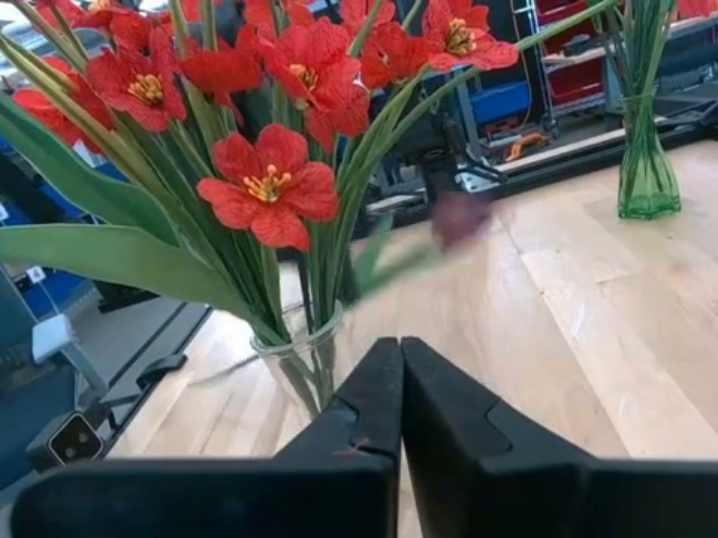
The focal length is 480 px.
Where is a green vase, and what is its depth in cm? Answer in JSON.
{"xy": [648, 193], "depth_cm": 50.5}
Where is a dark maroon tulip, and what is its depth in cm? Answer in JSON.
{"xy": [462, 209], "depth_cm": 73.3}
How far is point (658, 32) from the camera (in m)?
0.45
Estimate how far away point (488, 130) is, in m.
3.69
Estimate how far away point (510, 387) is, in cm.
34.8
